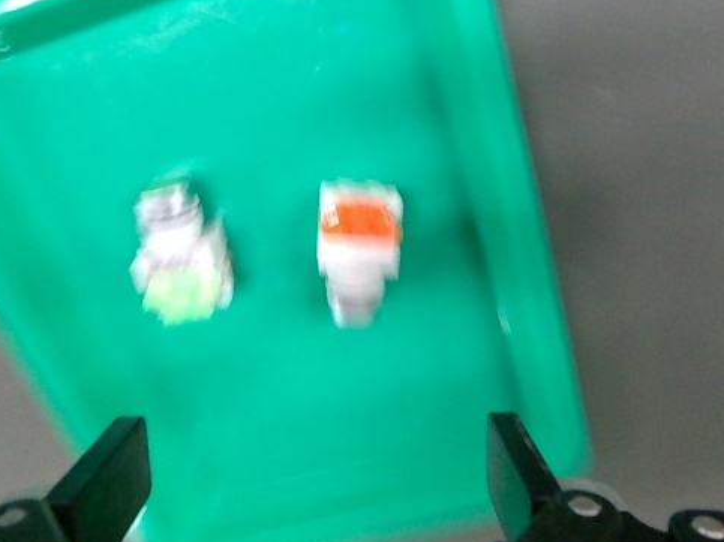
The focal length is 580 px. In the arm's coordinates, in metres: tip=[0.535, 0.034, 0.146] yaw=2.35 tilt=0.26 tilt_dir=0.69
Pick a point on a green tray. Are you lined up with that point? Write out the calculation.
Green tray: at (290, 36)
Where the gripper would land: (339, 281)
Offset right in the image ≈ -0.020 m
Offset up in the image ≈ 0.110 m
Image right, in the arm's axes = (cos(yaw), sin(yaw)) = (cos(2.35), sin(2.35)) = (-0.703, 0.711)
Image up, in the arm's axes = (-sin(yaw), cos(yaw)) = (-0.711, -0.703)
Move = offset right × image right + offset up × image up = -0.020 × (-0.703, 0.711) + 0.110 × (-0.711, -0.703) = (-0.064, -0.092) m
Goal = tip + move = (0.535, 0.034) + (-0.064, -0.092) = (0.471, -0.058) m
Distance to move = √((-0.064)² + (-0.092)²) = 0.112 m
Lined up (within 0.02 m)? 0.112 ≥ 0.02, so no
